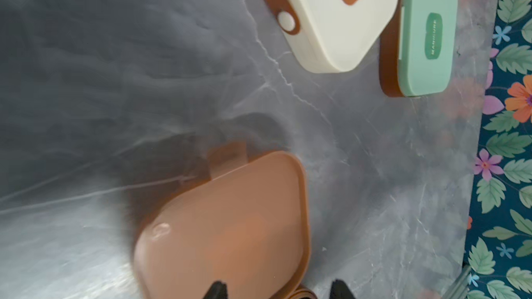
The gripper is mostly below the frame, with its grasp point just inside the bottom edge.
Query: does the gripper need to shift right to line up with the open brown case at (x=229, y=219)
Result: No.
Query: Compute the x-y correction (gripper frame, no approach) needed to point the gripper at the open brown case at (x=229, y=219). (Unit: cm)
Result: Go 3.3 cm left and 2.2 cm down.
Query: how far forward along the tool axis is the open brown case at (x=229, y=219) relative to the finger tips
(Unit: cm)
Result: 6.2 cm from the fingertips.
